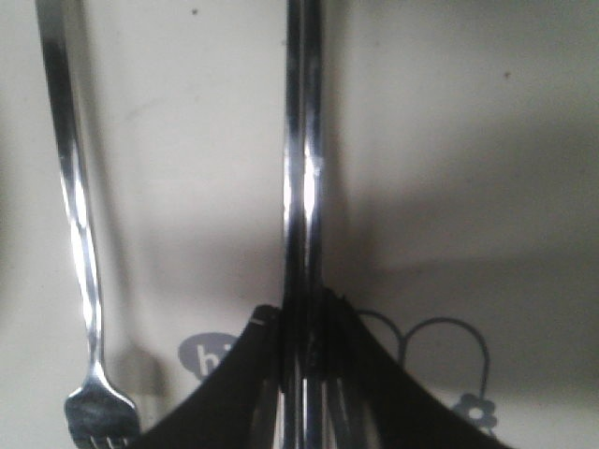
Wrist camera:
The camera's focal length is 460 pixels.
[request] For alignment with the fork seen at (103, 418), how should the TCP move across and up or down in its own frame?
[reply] left 5.9 centimetres; down 3.2 centimetres
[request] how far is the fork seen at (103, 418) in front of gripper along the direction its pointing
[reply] 0.7 centimetres
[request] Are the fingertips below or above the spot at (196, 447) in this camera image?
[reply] above
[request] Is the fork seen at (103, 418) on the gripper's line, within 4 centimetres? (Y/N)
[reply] N
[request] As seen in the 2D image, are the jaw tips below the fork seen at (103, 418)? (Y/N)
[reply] N
